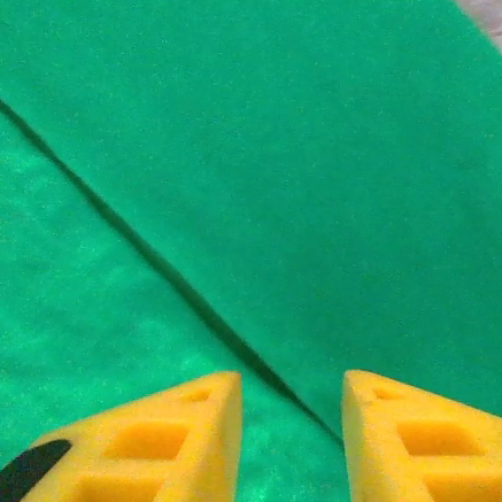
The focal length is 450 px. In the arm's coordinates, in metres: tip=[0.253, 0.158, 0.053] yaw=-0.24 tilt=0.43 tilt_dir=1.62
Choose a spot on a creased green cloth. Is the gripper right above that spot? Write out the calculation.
Creased green cloth: at (299, 122)
Where the gripper would land: (310, 337)
Offset right in the picture ≈ -0.003 m
Offset up in the picture ≈ 0.063 m
Picture right, in the arm's axes = (cos(yaw), sin(yaw)) = (cos(-0.24), sin(-0.24)) = (0.971, -0.238)
Picture up, in the arm's axes = (-sin(yaw), cos(yaw)) = (0.238, 0.971)
Move = offset right · picture right + offset up · picture up = -0.003 · (0.971, -0.238) + 0.063 · (0.238, 0.971) = (0.012, 0.062) m
Goal = tip + move = (0.253, 0.158) + (0.012, 0.062) = (0.265, 0.220) m
Length of the move = √(0.012² + 0.062²) = 0.063 m
Lined up (within 0.02 m)? 0.063 ≥ 0.02, so no
